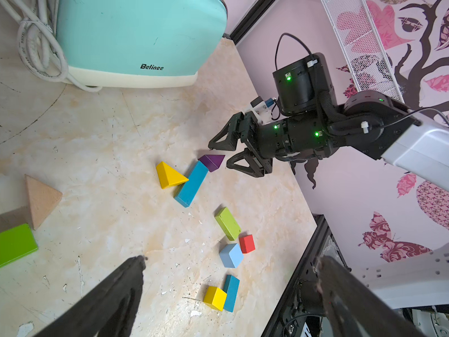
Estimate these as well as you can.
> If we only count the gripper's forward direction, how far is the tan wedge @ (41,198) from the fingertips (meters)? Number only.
0.106
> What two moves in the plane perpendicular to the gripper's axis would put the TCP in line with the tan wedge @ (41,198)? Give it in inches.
left: 8.1 / down: 1.6
